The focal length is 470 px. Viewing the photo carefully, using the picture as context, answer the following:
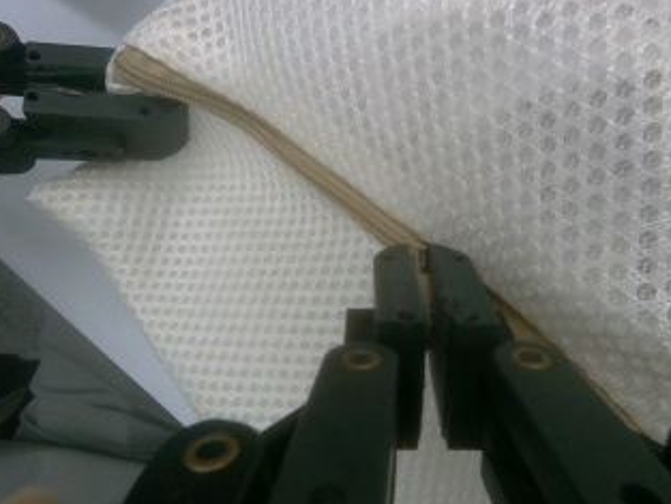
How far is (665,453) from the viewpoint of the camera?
53mm

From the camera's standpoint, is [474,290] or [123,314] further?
[123,314]

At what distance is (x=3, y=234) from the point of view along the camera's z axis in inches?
9.14

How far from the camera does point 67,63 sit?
4.66 inches

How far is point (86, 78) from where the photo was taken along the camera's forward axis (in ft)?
0.390

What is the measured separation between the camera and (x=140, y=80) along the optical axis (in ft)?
0.388

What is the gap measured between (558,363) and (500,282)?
1.07 inches

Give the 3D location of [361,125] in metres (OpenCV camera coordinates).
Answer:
(0.006, -0.031, 0.113)

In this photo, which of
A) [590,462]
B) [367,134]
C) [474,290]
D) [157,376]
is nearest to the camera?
[590,462]

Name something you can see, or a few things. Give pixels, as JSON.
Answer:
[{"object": "tan zipper", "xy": [286, 155]}]

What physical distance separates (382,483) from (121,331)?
0.187 meters

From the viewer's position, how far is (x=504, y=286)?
0.089m

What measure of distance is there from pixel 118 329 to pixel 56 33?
0.147 meters

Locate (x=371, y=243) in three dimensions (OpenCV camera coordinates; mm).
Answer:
(9, -2, 114)

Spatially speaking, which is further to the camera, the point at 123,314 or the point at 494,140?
the point at 123,314

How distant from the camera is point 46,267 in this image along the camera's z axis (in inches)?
8.78

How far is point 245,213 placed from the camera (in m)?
0.135

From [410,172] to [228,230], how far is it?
6.2cm
